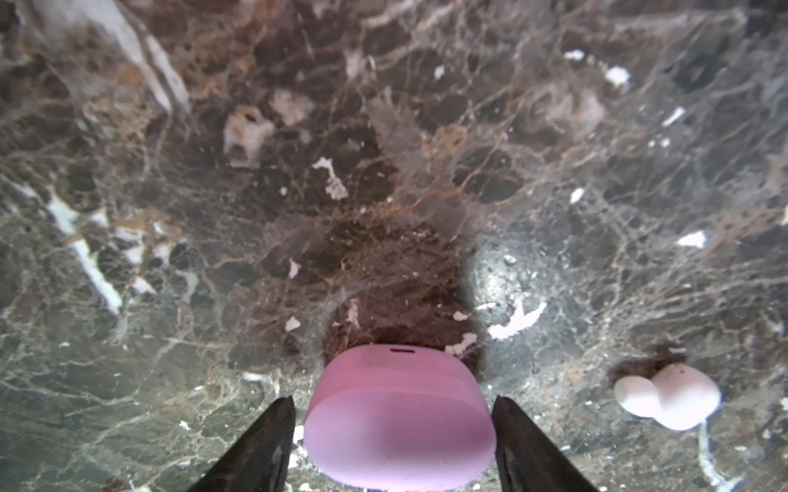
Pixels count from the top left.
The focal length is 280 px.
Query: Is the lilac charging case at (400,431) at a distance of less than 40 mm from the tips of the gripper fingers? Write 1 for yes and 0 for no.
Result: 1
